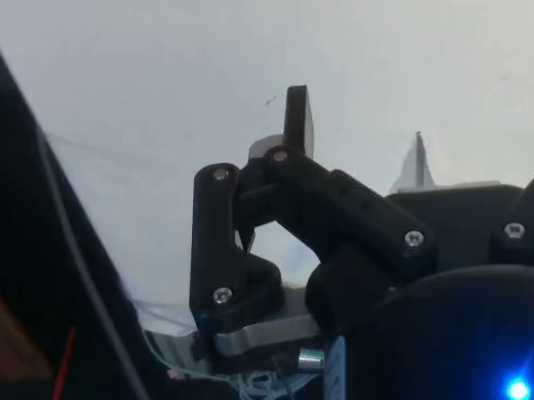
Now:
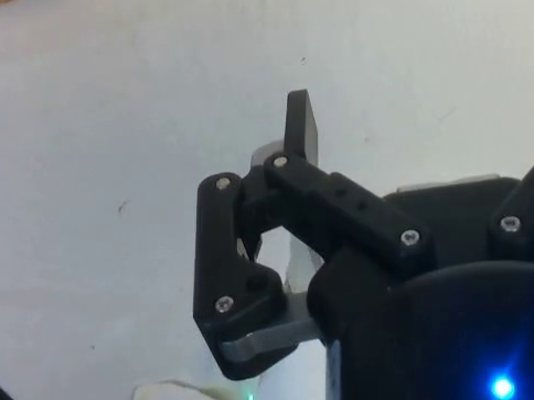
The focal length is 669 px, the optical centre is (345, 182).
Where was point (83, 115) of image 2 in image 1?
[266, 7]
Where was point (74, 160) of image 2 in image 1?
[244, 48]
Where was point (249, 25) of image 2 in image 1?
out of view
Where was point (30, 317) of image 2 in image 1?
[156, 187]
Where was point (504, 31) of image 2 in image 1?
out of view
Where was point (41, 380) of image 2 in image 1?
[146, 247]
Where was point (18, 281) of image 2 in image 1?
[158, 152]
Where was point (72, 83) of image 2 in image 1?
out of view
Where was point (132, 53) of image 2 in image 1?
out of view
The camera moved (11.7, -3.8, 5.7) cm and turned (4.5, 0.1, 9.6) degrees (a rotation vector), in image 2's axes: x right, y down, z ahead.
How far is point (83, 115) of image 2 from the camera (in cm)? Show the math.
Match in image 1: (266, 7)
Lens distortion: small
Corrected for the turn = (266, 7) rotated by (-4.5, -0.1, -9.6) degrees = (243, 77)
Disparity in x = 243 - 83 = 160 px
Pixels from centre = 243 - 345 = -102 px
Depth = (focal length * move right - pixels from centre * move ahead) / disparity = (669 * 11.7 - (-102) * 5.7) / 160 = (7827.3 - (-581.4)) / 160 = 8408.7 / 160 = 52.6 cm
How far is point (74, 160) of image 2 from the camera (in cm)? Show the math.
Match in image 1: (244, 48)
Lens distortion: small
Corrected for the turn = (244, 48) rotated by (-4.5, -0.1, -9.6) degrees = (228, 120)
Disparity in x = 228 - 74 = 154 px
Pixels from centre = 228 - 345 = -117 px
Depth = (focal length * move right - pixels from centre * move ahead) / disparity = (669 * 11.7 - (-117) * 5.7) / 154 = (7827.3 - (-666.9)) / 154 = 8494.2 / 154 = 55.2 cm
